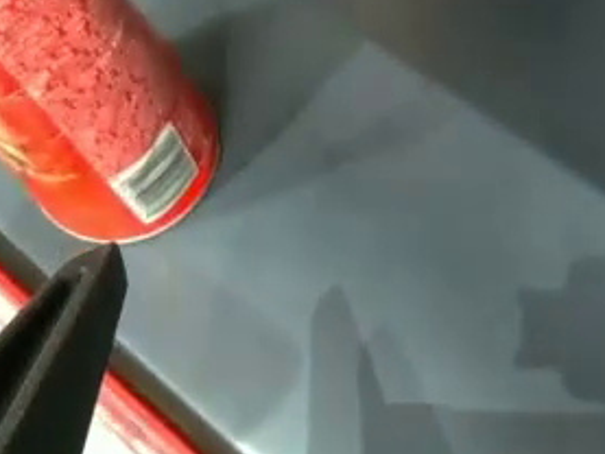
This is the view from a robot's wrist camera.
Prompt: what depth is the surface at (195, 256) at
Tell me briefly.
Response: 0.253 meters, roughly.

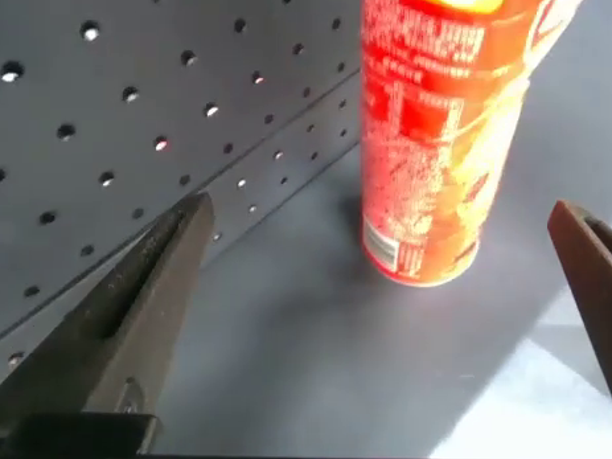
Prompt: what depth is the surface at (101, 144) at
Tell me briefly.
Response: 0.161 meters, roughly.

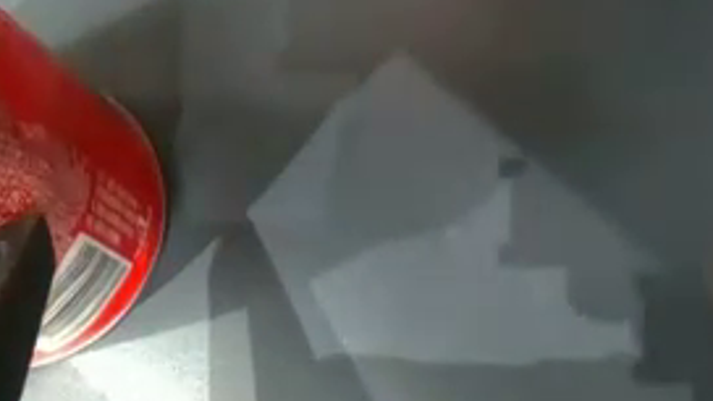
Prompt: what depth is the surface at (289, 297) at
Tell me briefly.
Response: 0.200 meters, roughly.

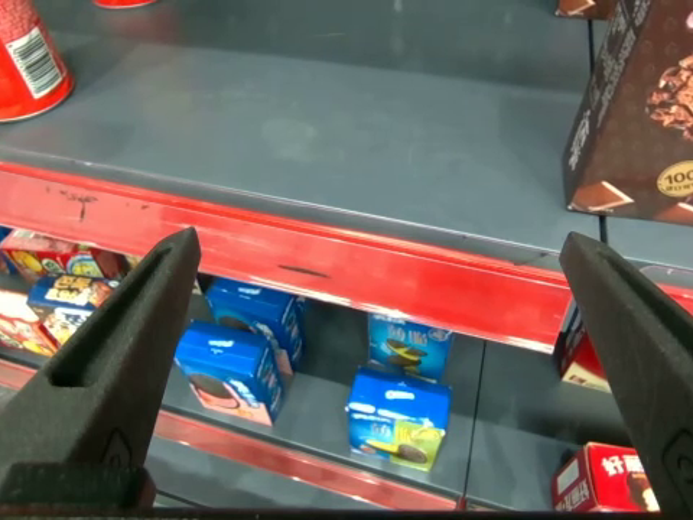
Prompt: what depth is the surface at (365, 25) at
Tell me briefly.
Response: 0.366 meters, roughly.

